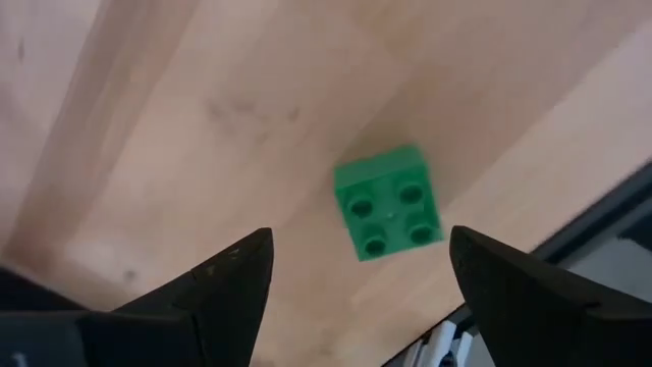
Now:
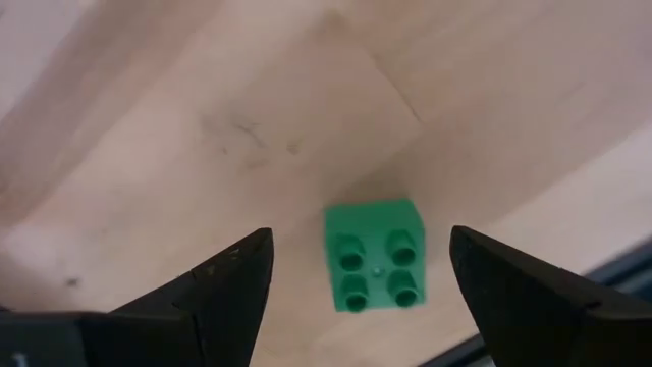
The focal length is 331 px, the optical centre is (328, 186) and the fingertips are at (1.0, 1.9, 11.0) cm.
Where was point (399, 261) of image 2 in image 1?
[408, 200]
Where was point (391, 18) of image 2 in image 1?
out of view
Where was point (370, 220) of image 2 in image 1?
[378, 170]
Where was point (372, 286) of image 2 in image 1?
[388, 230]
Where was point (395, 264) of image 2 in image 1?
[404, 204]
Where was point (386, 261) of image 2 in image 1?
[396, 203]
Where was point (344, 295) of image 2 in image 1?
[363, 242]
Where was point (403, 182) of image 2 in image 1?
[402, 128]
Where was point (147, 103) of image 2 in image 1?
[156, 103]
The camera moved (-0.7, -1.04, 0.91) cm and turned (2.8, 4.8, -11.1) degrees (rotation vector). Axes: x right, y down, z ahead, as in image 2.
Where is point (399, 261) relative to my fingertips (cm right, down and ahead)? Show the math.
Same point in image 1: (408, 200)
Lens distortion: small
With the camera's turn undone = (408, 200) rotated by (-2.8, -4.8, 11.1) degrees = (374, 228)
Disparity in y = 228 - 261 = -33 px
Pixels from centre = 228 - 186 = 42 px
Depth = (focal length · move down - pixels from centre · move ahead) / disparity = (331 · (-1.04) - 42 · 0.91) / (-33) = (-344.24 - 38.22) / (-33) = -382.46 / (-33) = 11.6 cm
Right of the camera = (x - centre x) · depth / focal length = (399 - 328) · 11.6 / 331 = 2.5 cm
Down from the camera = (y - centre y) · depth / focal length = (261 - 186) · 11.6 / 331 = 2.6 cm
Offset = (right, down, depth) - fingertips = (2.5, 2.6, 11.6) - (1.0, 1.9, 11.0) = (1.5, 0.7, 0.6) cm
Between the fingers? yes
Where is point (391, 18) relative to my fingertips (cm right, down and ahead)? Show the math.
Same point in image 1: out of view, so can't triangulate
Estimated depth ≈ 10.1 cm
Right of the camera = (x - centre x) · depth / focal length = (391 - 328) · 10.1 / 331 = 1.9 cm
Down from the camera = (y - centre y) · depth / focal length = (18 - 186) · 10.1 / 331 = -5.1 cm
Offset = (right, down, depth) - fingertips = (1.9, -5.1, 10.1) - (1.0, 1.9, 11.0) = (0.9, -7.0, -0.9) cm
Between the fingers? no
